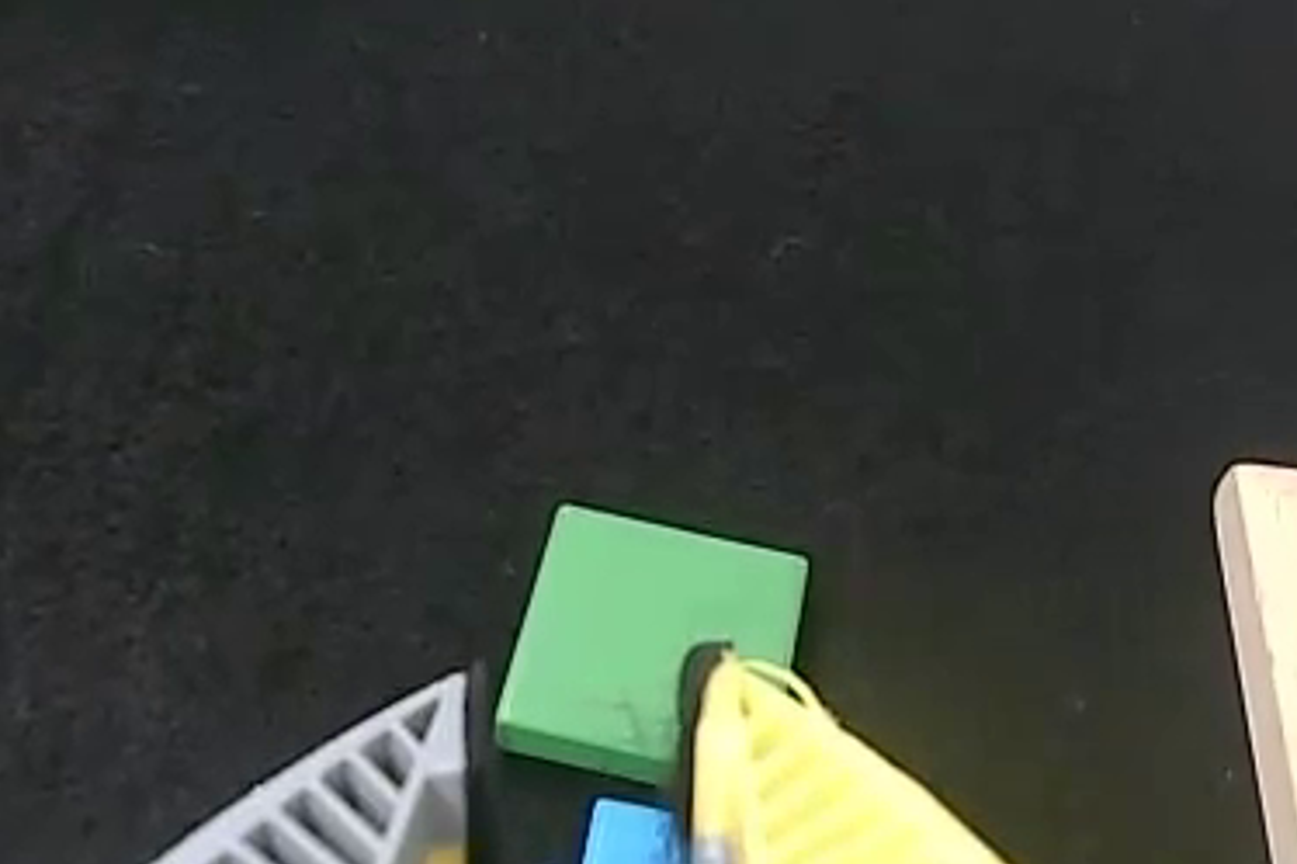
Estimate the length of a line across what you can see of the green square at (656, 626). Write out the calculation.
Real size ≈ 3.4 cm
Edge pixels: (623, 777), (678, 533)
Apparent size = sqrt((678 - 623)^2 + (777 - 533)^2) = 250 px
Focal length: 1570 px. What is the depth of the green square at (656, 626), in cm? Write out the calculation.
Distance from the camera = focal length * real size / apparent size = 1570 * 3.4 / 250 = 21.4 cm
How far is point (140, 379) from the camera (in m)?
0.232
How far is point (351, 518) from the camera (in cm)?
22.0
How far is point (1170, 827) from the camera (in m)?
0.200
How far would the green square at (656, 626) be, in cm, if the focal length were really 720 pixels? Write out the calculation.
Distance from the camera = focal length * real size / apparent size = 720 * 3.4 / 250 = 9.8 cm
